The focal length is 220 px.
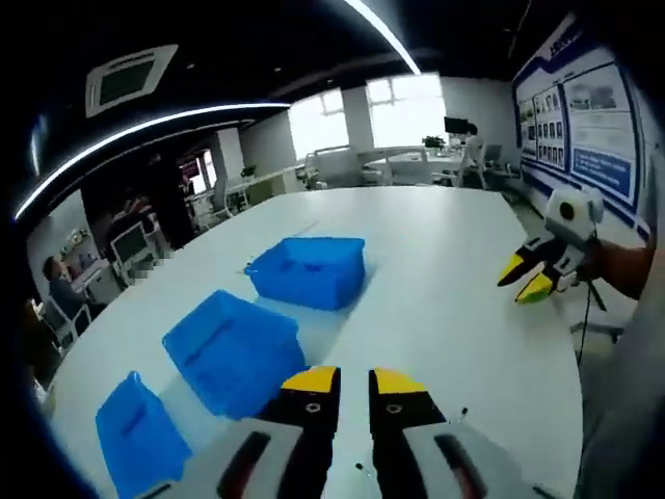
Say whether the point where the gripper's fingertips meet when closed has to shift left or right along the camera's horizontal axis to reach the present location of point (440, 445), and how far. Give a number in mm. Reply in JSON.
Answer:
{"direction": "right", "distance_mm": 32}

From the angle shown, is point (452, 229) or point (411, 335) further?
point (452, 229)

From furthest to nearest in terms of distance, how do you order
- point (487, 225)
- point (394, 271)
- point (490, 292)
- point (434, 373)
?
point (487, 225) → point (394, 271) → point (490, 292) → point (434, 373)

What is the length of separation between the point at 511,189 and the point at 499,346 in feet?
12.865

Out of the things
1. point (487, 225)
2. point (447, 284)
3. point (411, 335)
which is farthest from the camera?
point (487, 225)

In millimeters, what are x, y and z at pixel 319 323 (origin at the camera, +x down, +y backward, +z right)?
(68, -274, -37)

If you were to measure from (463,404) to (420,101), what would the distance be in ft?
15.573

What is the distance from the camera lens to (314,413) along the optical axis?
2.70 inches

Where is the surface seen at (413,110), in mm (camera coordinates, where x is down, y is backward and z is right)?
(-3151, -3340, 1268)

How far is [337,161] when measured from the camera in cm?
201.8

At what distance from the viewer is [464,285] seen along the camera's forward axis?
287 mm

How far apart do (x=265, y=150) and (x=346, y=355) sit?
234.22 inches

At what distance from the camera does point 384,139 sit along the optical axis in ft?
12.835

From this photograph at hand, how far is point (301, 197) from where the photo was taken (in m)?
1.014

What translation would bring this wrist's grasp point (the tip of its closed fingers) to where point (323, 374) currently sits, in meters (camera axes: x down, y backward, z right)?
(0.000, 0.027, -0.010)

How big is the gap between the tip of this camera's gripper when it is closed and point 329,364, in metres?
0.108

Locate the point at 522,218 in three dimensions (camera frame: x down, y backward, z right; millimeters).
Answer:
(-687, -2179, 2306)

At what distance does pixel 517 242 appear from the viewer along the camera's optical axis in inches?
14.15

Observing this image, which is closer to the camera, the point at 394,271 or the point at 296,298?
the point at 296,298

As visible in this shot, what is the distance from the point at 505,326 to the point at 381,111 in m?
4.765

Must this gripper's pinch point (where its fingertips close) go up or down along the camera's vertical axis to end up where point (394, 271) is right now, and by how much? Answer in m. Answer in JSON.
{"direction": "up", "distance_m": 0.048}

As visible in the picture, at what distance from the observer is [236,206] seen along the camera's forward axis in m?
3.789

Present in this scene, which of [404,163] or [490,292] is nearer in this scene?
[490,292]

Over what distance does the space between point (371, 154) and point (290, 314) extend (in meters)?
4.576

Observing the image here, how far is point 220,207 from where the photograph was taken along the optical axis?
2041 mm

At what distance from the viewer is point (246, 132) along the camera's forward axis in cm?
462.7

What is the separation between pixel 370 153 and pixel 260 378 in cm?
470.4
